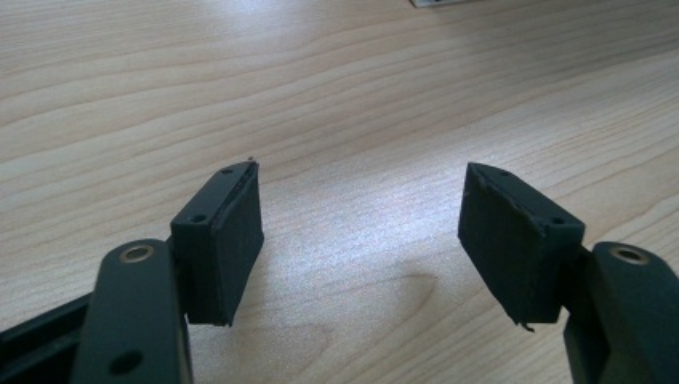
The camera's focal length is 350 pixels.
Work out how far the spot at [15, 152] is from the camera's viewpoint. (Unit: mm) No need to be exact. Answer: 124
closer to camera: the spot at [103, 90] or the spot at [572, 40]? Answer: spot at [103, 90]
what's the gap in depth from the spot at [281, 194] to the spot at [365, 16]
(Unit: mm) No need to be exact. Answer: 59
Give me the range from the camera to the spot at [356, 192]. (Unit: mm) No need to be exact. Answer: 131
Next, the distance between the spot at [572, 40] and the spot at [15, 152]. (Unit: mm) No need to be exact. Answer: 270
please estimate depth for the spot at [578, 200]
(Unit: mm) No need to be exact. Answer: 140
